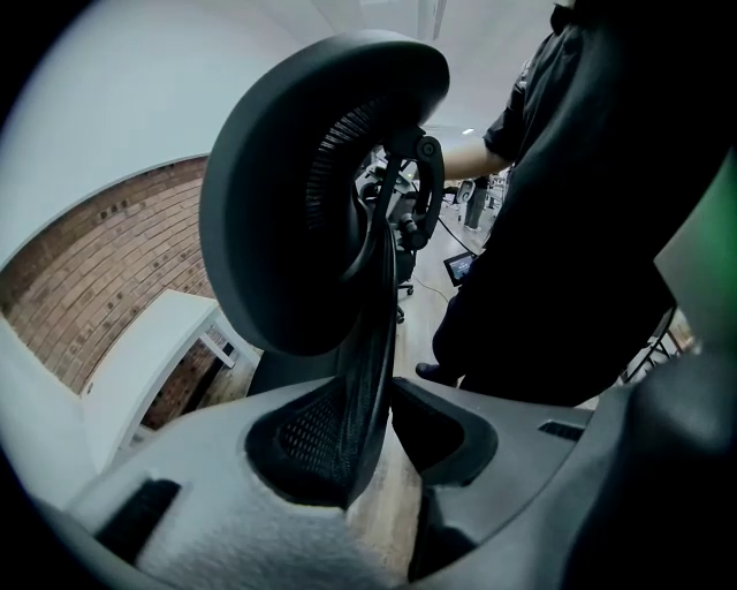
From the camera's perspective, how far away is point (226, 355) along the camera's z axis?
3.573ft

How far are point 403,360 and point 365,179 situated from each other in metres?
1.129

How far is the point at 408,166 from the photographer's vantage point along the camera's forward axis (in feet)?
1.001

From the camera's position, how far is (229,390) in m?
0.999

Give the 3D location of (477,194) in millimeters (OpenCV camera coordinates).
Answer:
(1980, -1822, 2658)

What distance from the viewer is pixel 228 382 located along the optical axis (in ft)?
3.426

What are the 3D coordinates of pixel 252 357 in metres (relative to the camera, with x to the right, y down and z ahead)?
(-0.637, 0.354, 0.810)

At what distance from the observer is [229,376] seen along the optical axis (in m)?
1.080

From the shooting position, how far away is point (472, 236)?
2726 mm

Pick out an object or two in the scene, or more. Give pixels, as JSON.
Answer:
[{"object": "headrest", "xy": [311, 195]}]

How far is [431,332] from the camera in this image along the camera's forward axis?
133.7cm

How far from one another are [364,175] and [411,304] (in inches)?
53.77

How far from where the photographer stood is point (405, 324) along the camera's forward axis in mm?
1422
